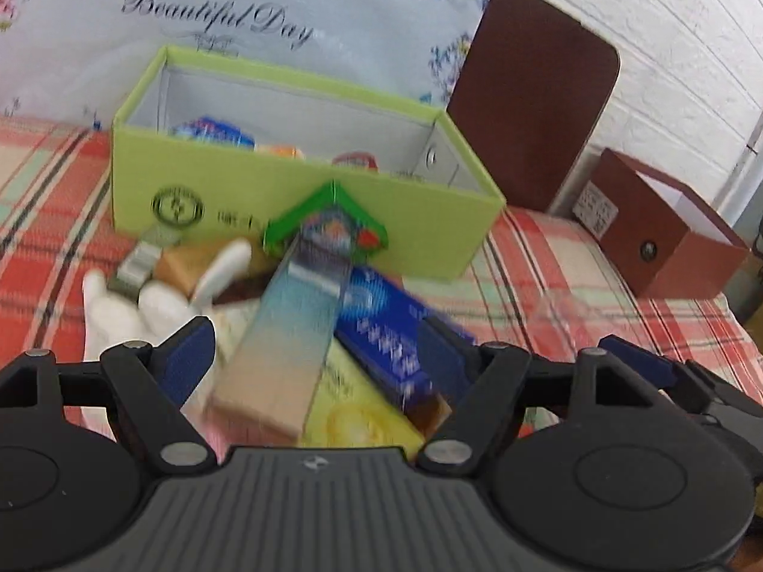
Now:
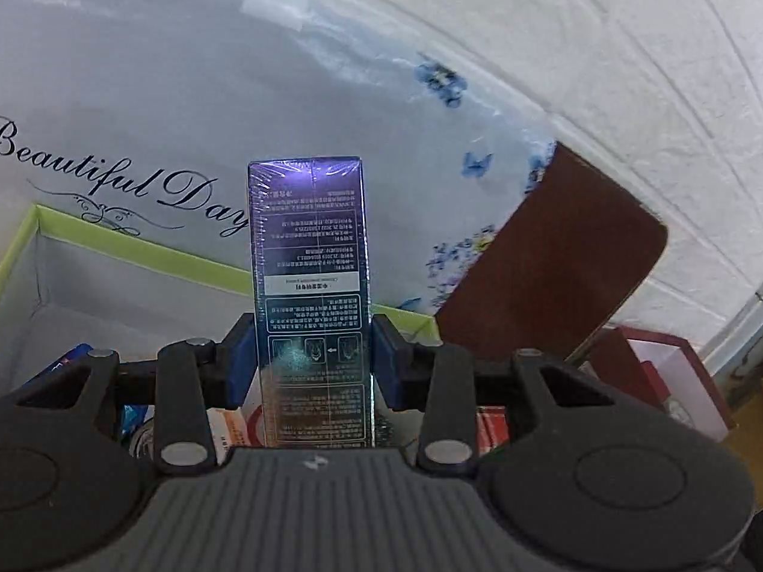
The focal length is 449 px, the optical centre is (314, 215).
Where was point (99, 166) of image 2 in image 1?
[212, 9]
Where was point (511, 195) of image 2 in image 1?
[473, 10]
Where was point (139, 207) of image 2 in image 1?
[238, 35]
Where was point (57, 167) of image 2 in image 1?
[183, 15]
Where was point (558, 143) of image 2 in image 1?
out of view
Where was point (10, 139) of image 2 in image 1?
[151, 0]
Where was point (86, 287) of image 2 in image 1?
[196, 107]
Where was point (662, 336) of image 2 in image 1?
[661, 175]
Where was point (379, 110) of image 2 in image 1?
out of view
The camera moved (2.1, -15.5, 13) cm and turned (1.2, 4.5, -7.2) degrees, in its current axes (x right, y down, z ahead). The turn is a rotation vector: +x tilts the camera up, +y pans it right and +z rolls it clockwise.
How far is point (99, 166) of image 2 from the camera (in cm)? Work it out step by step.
Match in image 1: (212, 9)
Lens distortion: too large to triangulate
Depth by eye ≈ 21.8 cm
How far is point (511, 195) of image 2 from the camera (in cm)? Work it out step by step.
Match in image 1: (473, 10)
Lens distortion: too large to triangulate
Depth by eye ≈ 26.0 cm
